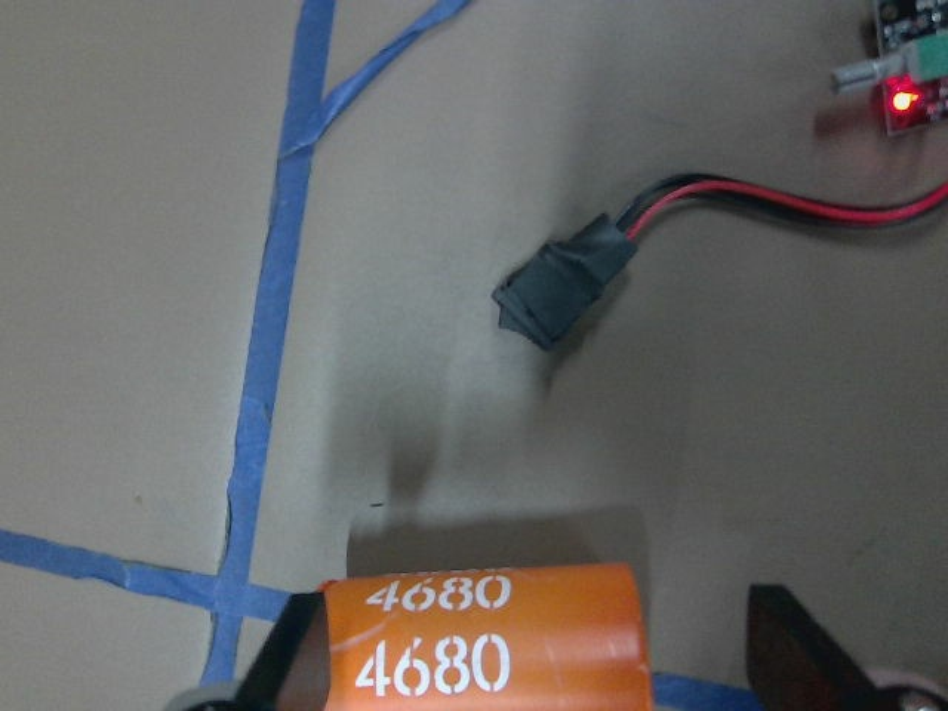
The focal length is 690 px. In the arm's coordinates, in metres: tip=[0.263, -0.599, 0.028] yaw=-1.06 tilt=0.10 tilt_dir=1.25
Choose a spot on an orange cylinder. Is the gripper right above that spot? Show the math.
Orange cylinder: pixel (496, 636)
Spot straight below the gripper: (531, 604)
Gap right in the image ≈ -0.008 m
Gap up in the image ≈ -0.006 m
Image right, in the arm's axes = (cos(yaw), sin(yaw)) = (cos(-1.06), sin(-1.06)) = (0.489, -0.872)
Image up, in the arm's axes = (-sin(yaw), cos(yaw)) = (0.872, 0.489)
Move = gap right × image right + gap up × image up = -0.008 × (0.489, -0.872) + (-0.006) × (0.872, 0.489) = (-0.009, 0.004) m
Target = tip + move = (0.263, -0.599) + (-0.009, 0.004) = (0.254, -0.595) m
Length of the move = √((-0.009)² + 0.004²) = 0.010 m
Lined up (within 0.02 m)? 0.010 < 0.02, so yes
